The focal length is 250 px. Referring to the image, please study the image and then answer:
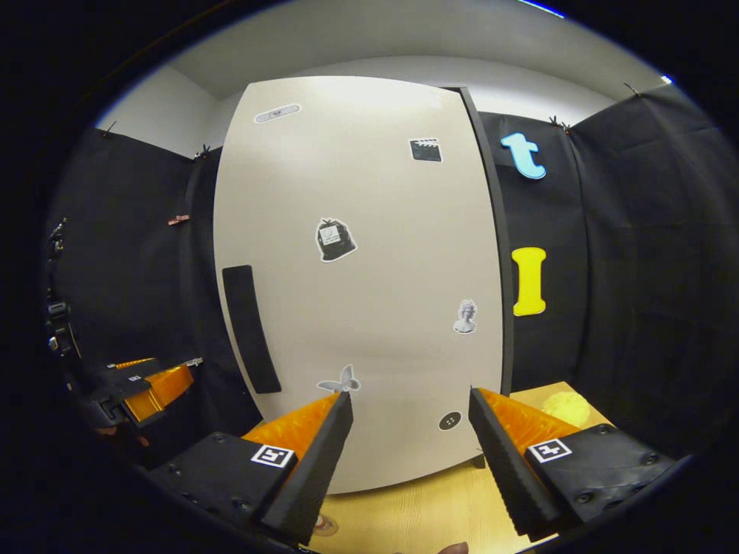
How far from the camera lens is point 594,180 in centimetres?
64.5

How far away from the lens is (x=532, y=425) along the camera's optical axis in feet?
0.241

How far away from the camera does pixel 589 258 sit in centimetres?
75.5

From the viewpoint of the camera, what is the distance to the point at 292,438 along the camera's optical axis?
0.280 ft

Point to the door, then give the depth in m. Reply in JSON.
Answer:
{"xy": [373, 268], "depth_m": 0.282}

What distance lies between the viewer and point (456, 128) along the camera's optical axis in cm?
29.2

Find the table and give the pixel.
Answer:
[419, 515]

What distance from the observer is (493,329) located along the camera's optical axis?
313 millimetres

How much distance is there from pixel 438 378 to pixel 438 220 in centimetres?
23.9

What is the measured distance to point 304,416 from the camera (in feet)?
0.355

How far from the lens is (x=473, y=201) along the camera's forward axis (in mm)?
299

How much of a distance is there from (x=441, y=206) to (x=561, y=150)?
3.530 ft

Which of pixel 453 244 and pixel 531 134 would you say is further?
pixel 531 134

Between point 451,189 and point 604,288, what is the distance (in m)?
0.934

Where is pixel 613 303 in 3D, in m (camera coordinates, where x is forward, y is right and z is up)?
(0.608, 0.944, -0.114)

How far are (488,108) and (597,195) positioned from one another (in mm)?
683

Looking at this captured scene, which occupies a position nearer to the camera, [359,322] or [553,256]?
[359,322]

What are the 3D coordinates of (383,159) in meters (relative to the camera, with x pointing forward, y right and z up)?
(0.277, 0.013, 0.166)
